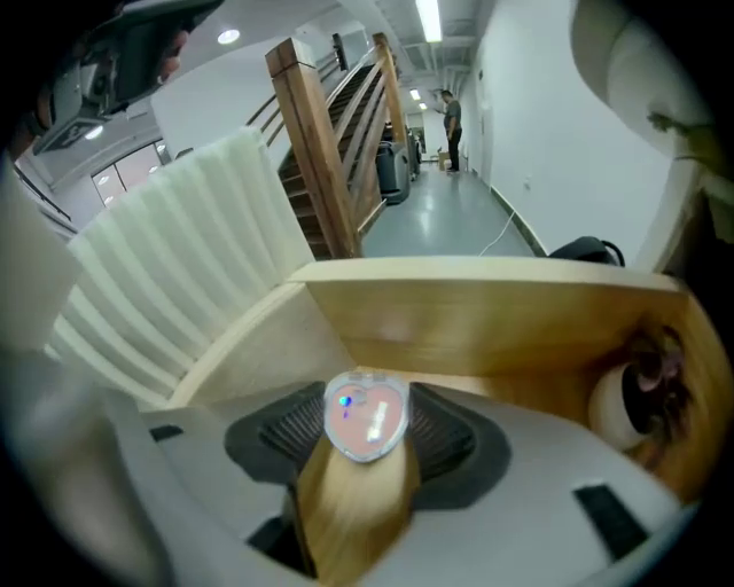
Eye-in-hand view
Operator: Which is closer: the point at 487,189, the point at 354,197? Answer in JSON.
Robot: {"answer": "point at 354,197"}
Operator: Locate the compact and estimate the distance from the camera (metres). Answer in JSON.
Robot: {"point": [367, 413], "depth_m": 0.09}
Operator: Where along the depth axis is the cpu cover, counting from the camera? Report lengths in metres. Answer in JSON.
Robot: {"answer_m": null}
